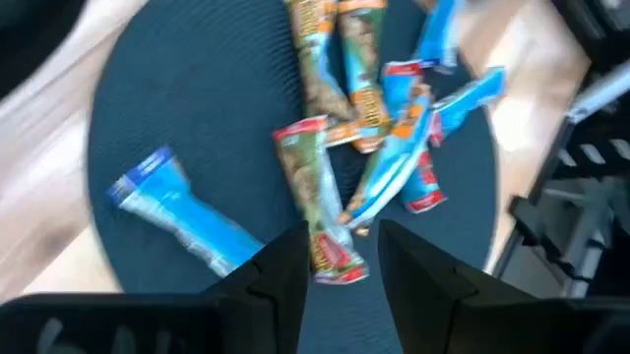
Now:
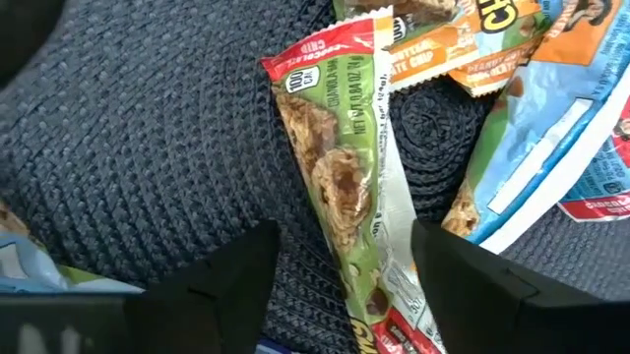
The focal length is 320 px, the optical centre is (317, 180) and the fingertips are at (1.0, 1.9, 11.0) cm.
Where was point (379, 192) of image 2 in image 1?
[322, 184]
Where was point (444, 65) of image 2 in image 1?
[348, 138]
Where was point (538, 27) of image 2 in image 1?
[386, 126]
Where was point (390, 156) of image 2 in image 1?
[327, 171]
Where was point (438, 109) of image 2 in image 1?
[348, 155]
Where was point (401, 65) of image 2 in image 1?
[330, 136]
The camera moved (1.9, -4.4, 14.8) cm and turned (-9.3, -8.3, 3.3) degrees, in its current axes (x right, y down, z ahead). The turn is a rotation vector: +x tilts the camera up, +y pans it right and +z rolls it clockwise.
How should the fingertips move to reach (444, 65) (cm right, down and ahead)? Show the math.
In image 1: (348, 138)
Lens distortion: small
With the camera's turn undone = (348, 138) rotated by (9.3, 8.3, -3.3) degrees = (394, 78)
Shift in x = 394 - 444 = -50 px
Pixels from centre = 394 - 317 = 77 px
Depth = (focal length × move right - pixels from centre × move ahead) / shift = (320 × 1.9 - 77 × 14.8) / (-50) = (608 - 1139.6) / (-50) = -531.6 / (-50) = 10.6 cm
Right of the camera = (x - centre x) × depth / focal length = (444 - 317) × 10.6 / 320 = 4.2 cm
Down from the camera = (y - centre y) × depth / focal length = (65 - 180) × 10.6 / 320 = -3.8 cm
From the fingertips = (right, down, depth) - fingertips = (4.2, -3.8, 10.6) - (1.0, 1.9, 11.0) = (3.2, -5.7, -0.4) cm
Between the fingers? no
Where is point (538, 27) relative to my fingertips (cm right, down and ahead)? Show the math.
In image 1: (386, 126)
Lens distortion: small
With the camera's turn undone = (386, 126) rotated by (9.3, 8.3, -3.3) degrees = (436, 61)
Shift in x = 436 - 538 = -102 px
Pixels from centre = 436 - 317 = 119 px
Depth = (focal length × move right - pixels from centre × move ahead) / shift = (320 × 1.9 - 119 × 14.8) / (-102) = (608 - 1761.2) / (-102) = -1153.2 / (-102) = 11.3 cm
Right of the camera = (x - centre x) × depth / focal length = (538 - 317) × 11.3 / 320 = 7.8 cm
Down from the camera = (y - centre y) × depth / focal length = (27 - 180) × 11.3 / 320 = -5.4 cm
From the fingertips = (right, down, depth) - fingertips = (7.8, -5.4, 11.3) - (1.0, 1.9, 11.0) = (6.8, -7.3, 0.3) cm
Between the fingers? no
